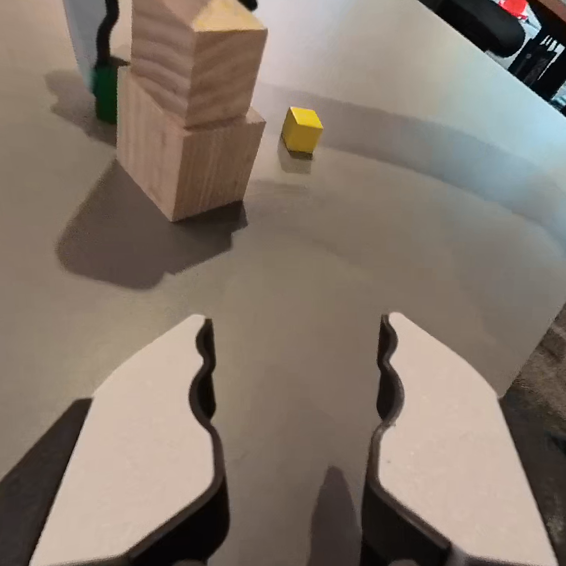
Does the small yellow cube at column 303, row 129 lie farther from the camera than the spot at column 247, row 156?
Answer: yes
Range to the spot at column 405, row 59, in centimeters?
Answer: Its depth is about 51.3 centimeters.
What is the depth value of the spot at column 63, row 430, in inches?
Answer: About 3.2 inches from the camera.
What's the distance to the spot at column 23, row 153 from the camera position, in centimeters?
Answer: Roughly 22.7 centimeters from the viewpoint.
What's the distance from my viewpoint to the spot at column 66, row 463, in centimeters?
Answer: I'd estimate 7.3 centimeters.
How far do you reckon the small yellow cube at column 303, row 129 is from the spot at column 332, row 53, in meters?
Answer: roughly 0.189 meters
